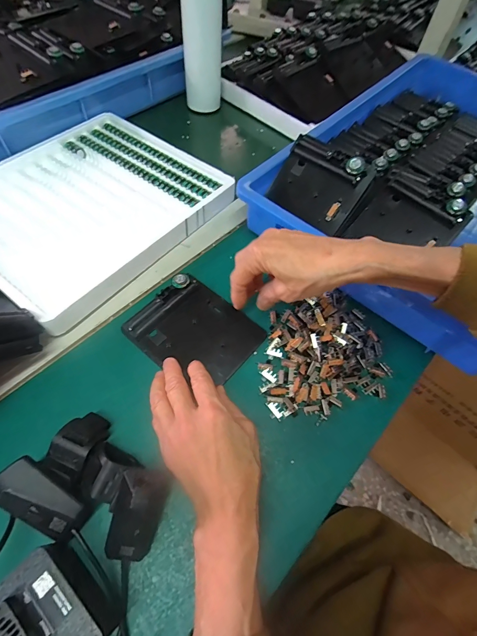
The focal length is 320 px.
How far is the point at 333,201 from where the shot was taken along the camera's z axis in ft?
1.314

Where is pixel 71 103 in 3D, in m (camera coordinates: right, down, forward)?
(-0.264, -0.339, 0.507)

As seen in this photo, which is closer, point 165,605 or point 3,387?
point 165,605

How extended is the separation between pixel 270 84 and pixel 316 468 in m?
0.629

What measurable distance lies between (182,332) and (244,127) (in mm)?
486

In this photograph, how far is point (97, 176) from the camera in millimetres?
482

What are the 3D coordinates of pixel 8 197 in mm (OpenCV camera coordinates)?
(-322, -168, 448)

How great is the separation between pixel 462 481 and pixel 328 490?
0.999 metres

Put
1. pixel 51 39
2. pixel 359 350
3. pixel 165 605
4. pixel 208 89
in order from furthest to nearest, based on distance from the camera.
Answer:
pixel 208 89 > pixel 51 39 > pixel 359 350 > pixel 165 605

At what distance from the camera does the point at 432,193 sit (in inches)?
16.08

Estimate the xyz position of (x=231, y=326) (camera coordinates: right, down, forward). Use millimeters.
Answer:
(-8, 10, 377)

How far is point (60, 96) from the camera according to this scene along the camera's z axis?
49.2 cm

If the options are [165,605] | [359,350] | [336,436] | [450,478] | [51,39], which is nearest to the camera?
[165,605]

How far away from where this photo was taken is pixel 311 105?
1.913ft

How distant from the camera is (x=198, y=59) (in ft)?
1.839

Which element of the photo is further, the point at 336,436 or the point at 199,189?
the point at 199,189

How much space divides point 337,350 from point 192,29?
575mm

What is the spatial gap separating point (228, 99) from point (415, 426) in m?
1.050

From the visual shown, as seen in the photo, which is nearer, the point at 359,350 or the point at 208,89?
the point at 359,350

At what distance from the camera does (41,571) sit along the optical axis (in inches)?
8.66

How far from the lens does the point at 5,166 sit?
1.564 ft

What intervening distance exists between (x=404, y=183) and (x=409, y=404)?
0.824 metres

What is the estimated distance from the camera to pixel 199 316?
375 millimetres
